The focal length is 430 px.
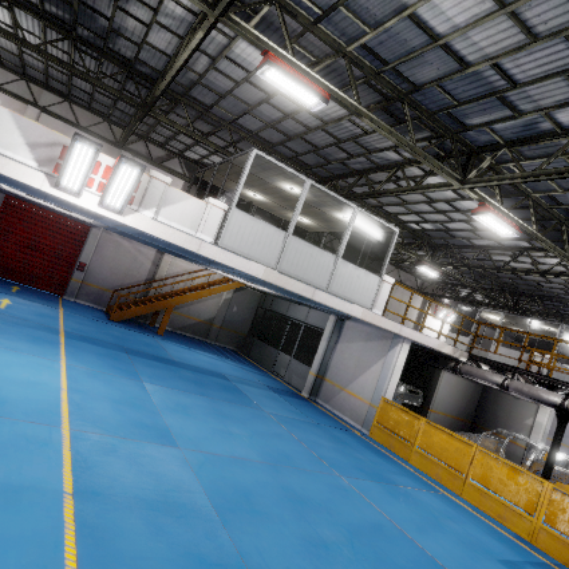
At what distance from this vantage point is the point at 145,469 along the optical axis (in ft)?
22.2

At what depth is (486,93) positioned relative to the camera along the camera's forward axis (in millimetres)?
9530

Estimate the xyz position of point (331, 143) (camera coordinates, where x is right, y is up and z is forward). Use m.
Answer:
(1.61, 4.88, 14.86)

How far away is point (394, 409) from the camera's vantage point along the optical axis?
595 inches

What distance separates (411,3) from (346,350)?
13.1 metres

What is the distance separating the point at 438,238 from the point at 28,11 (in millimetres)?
18453

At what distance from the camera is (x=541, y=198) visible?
13451 millimetres

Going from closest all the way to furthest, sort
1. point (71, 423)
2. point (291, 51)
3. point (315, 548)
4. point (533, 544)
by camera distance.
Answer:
1. point (315, 548)
2. point (71, 423)
3. point (291, 51)
4. point (533, 544)

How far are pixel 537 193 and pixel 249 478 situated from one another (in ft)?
38.2

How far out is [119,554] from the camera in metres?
4.63

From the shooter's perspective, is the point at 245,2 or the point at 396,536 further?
the point at 245,2

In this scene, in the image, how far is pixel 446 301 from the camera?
3392cm

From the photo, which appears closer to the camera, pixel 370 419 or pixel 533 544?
pixel 533 544

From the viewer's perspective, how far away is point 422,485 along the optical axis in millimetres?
11838

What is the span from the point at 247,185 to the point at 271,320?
12283 mm

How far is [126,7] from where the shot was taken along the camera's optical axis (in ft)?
36.5

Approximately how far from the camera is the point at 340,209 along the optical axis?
14815 millimetres

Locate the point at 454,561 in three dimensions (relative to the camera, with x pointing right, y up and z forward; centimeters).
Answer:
(301, -492, 772)

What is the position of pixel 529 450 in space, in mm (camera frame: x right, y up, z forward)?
(8701, -5912, 15504)

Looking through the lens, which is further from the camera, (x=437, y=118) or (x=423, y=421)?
(x=423, y=421)

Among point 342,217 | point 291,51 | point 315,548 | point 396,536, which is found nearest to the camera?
point 315,548

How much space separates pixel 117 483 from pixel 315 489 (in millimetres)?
4145

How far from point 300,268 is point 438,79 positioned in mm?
6260
